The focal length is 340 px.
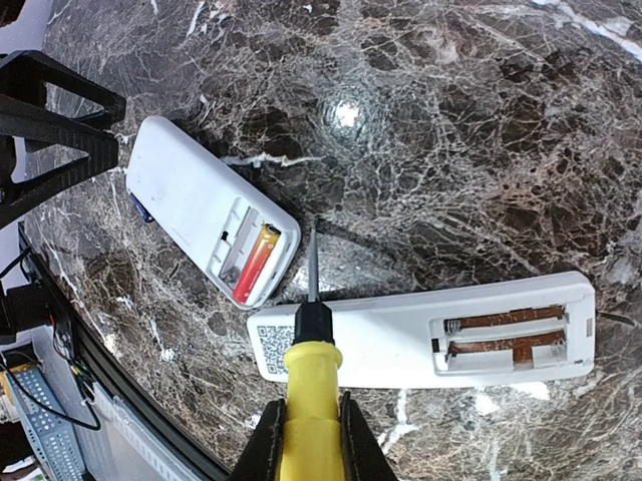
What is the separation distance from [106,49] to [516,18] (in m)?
0.316

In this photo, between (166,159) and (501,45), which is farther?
(166,159)

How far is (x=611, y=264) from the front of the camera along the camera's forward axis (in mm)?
95

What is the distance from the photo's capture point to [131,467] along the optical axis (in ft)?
1.145

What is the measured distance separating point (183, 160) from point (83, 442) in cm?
62.9

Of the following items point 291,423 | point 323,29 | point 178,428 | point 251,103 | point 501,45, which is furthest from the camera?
point 178,428

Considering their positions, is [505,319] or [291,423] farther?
[505,319]

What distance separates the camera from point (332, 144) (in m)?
0.148

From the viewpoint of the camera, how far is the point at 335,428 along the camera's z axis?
3.01 inches

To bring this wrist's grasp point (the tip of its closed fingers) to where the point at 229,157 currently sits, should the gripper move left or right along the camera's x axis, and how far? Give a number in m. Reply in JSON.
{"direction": "left", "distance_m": 0.045}

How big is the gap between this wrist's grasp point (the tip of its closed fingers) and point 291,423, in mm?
17

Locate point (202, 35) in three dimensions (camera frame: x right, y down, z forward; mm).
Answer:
(-68, -128, 180)

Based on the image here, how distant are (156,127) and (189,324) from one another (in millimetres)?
130

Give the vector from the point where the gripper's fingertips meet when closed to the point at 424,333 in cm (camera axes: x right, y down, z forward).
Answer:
(4.1, -1.8, 2.4)

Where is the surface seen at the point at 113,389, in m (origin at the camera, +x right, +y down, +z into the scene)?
(-0.226, 0.169, 0.323)

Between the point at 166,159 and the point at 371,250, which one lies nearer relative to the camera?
the point at 371,250

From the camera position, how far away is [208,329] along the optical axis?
0.210 m

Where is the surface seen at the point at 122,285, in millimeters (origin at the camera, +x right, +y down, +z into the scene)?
(-161, 38, 263)

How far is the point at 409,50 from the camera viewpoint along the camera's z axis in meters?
0.124

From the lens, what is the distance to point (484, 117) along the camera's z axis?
0.374ft

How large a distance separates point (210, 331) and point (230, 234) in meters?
0.079

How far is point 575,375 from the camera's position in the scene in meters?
0.090

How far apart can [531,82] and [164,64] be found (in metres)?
0.219

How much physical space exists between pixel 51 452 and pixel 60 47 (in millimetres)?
696

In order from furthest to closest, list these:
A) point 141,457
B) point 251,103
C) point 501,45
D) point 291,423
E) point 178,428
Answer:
point 141,457 > point 178,428 > point 251,103 > point 501,45 > point 291,423

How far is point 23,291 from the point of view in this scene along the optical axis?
348 millimetres

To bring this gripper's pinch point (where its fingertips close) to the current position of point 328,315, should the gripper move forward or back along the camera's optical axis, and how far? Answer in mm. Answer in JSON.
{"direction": "forward", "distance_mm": 21}
